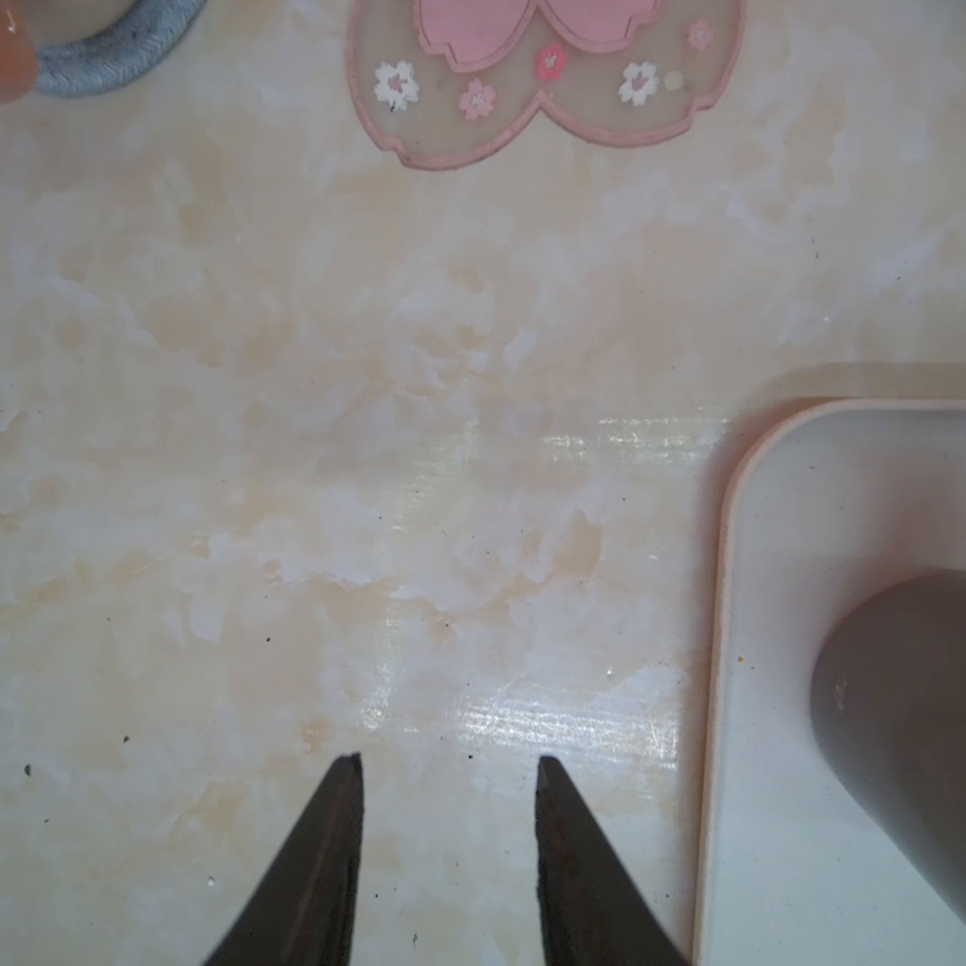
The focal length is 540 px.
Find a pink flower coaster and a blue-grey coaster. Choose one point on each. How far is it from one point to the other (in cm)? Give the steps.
Pink flower coaster: pixel (455, 68), depth ≈ 16.9 cm
Blue-grey coaster: pixel (90, 65), depth ≈ 17.8 cm
Difference across the image ≈ 12.0 cm
Depth difference = 17.8 − 16.9 = 0.9 cm
Distance = √(difference across the image² + depth difference²) = √(12.0² + 0.9²) = 12.0 cm
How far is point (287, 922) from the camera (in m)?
0.06
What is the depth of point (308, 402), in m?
0.18
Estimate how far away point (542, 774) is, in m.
0.09
